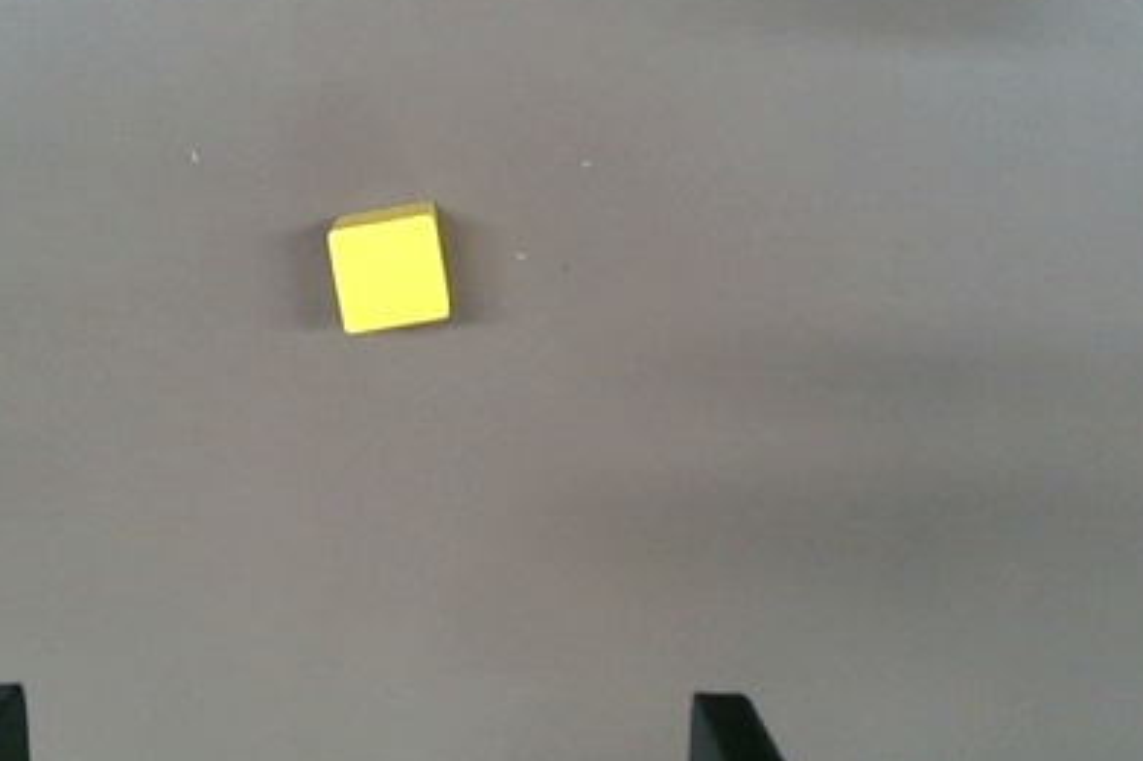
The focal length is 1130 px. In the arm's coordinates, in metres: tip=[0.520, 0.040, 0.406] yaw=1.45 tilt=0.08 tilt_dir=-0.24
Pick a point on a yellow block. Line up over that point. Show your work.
Yellow block: at (389, 255)
Where the gripper would land: (420, 290)
Offset right in the image ≈ -0.014 m
Offset up in the image ≈ 0.016 m
Image right, in the arm's axes = (cos(yaw), sin(yaw)) = (cos(1.45), sin(1.45)) = (0.121, 0.993)
Image up, in the arm's axes = (-sin(yaw), cos(yaw)) = (-0.993, 0.121)
Move = offset right × image right + offset up × image up = -0.014 × (0.121, 0.993) + 0.016 × (-0.993, 0.121) = (-0.018, -0.012) m
New position = tip + move = (0.520, 0.040) + (-0.018, -0.012) = (0.502, 0.028) m
Distance to move = √((-0.018)² + (-0.012)²) = 0.022 m
Lined up before moving (within 0.02 m)? 0.022 ≥ 0.02, so no
